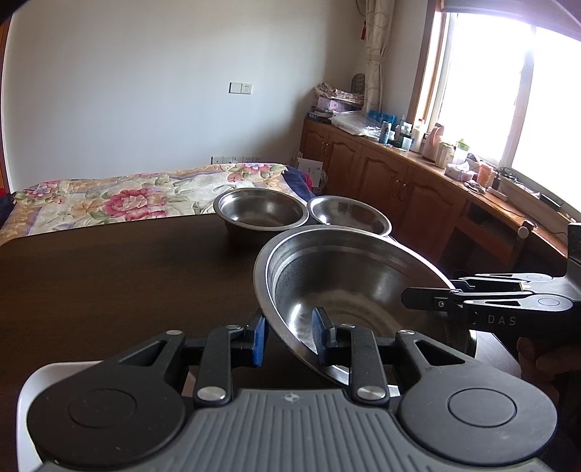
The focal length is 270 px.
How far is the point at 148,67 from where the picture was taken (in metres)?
1.342

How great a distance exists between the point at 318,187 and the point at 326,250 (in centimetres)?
189.2

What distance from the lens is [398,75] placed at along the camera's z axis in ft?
5.265

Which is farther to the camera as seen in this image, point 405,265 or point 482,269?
point 482,269

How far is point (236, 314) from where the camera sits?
261 mm

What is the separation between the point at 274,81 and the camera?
5.973 feet

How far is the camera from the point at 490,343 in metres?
0.273

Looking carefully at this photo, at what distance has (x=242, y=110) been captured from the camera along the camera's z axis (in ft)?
6.125

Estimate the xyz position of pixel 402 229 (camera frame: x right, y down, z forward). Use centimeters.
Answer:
(60.4, -12.9, 143.1)

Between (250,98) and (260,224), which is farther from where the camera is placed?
(250,98)

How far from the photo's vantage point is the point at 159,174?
1185mm

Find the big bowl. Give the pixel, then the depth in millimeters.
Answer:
(348, 286), 236 millimeters

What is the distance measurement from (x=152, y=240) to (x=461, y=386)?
36.8cm

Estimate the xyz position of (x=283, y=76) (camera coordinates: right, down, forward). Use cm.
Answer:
(-8.8, -140.1, 182.4)

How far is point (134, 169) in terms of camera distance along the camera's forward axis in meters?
1.726

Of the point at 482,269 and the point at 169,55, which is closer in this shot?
the point at 482,269

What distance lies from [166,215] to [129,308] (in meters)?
0.754

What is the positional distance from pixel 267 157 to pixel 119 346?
218.5cm
